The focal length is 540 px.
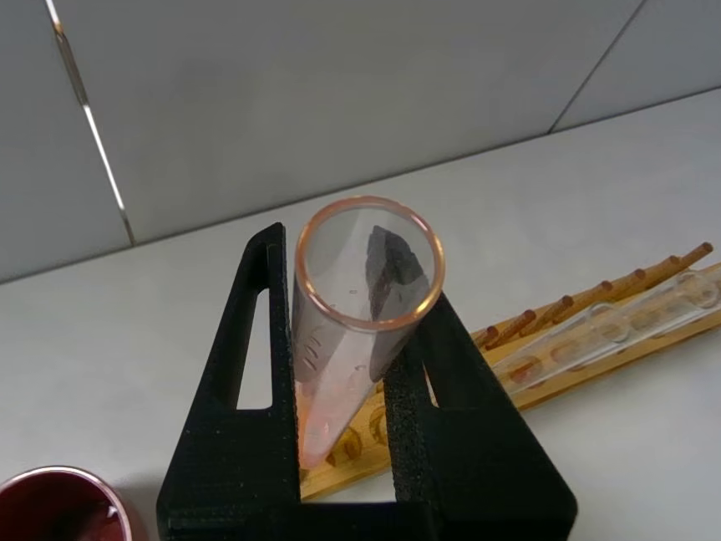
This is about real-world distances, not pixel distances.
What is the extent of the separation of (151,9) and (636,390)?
0.417m

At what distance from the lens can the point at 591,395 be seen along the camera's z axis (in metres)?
0.425

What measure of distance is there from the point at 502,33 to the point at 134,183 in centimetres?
27.4

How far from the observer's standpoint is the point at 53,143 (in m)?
0.292

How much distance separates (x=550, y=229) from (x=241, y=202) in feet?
0.872

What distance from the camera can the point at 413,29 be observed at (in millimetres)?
344

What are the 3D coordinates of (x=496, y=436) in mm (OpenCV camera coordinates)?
(19, 23, 79)

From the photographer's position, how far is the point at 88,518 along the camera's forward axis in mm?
311

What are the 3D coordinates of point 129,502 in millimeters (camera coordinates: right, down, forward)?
(-147, 148, 328)

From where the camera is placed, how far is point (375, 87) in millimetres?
374

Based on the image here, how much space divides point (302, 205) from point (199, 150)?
12.4 cm

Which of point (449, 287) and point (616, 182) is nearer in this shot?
point (449, 287)

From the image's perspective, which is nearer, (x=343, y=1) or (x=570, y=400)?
(x=343, y=1)

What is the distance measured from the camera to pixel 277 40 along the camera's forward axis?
0.997ft

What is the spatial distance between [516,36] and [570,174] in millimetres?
173

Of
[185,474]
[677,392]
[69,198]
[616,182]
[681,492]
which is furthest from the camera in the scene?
[616,182]

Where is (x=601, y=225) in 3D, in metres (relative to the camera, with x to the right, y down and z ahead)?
(0.207, -0.040, 0.502)

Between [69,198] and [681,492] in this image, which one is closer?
[69,198]

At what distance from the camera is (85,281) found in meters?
0.390

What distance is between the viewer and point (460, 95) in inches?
16.77

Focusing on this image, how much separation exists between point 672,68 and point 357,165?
1.036 ft

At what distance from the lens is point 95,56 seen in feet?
0.850

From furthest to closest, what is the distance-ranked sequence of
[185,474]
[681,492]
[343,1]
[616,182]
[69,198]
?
1. [616,182]
2. [681,492]
3. [69,198]
4. [343,1]
5. [185,474]
